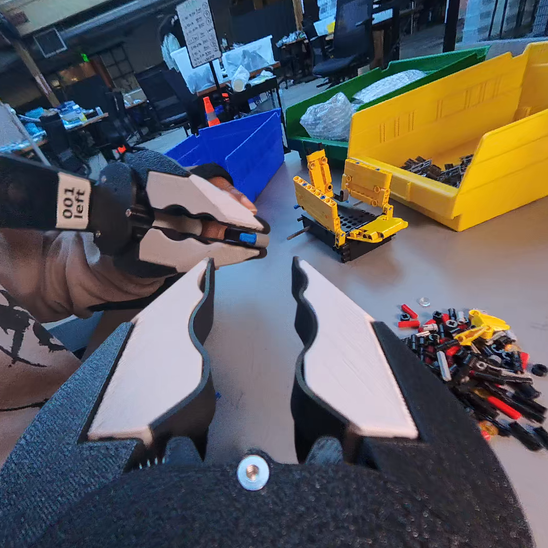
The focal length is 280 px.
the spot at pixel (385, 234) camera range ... 11.3 in
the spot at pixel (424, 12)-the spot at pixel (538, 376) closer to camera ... the spot at pixel (538, 376)
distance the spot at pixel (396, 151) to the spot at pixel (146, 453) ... 19.9 in
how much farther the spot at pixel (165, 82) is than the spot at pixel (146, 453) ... 126.9 in
